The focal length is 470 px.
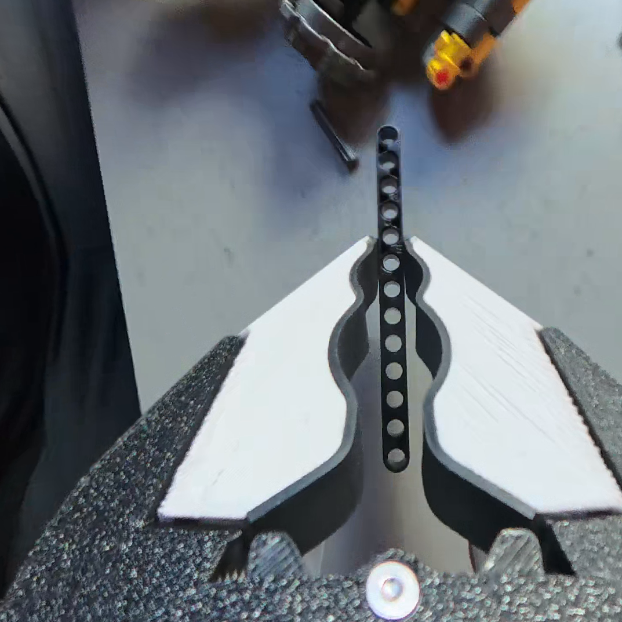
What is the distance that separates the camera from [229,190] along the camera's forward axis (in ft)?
0.64

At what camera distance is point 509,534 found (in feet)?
0.19

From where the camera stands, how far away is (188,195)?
0.20m

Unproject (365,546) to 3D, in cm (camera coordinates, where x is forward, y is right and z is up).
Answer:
(16.2, 2.1, -8.0)

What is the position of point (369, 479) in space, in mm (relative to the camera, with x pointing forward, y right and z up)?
(164, 22, -58)

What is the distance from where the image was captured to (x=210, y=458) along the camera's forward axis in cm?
7.6

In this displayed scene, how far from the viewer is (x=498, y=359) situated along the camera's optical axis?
85 mm

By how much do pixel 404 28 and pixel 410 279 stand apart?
0.376ft

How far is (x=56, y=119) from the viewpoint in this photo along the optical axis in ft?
1.12

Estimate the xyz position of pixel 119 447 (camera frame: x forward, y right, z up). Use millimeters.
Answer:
(80, -28, -21)

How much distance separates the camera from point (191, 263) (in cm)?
19.7

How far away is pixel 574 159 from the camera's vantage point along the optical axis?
0.15 meters

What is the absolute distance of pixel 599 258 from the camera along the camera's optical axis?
0.14m
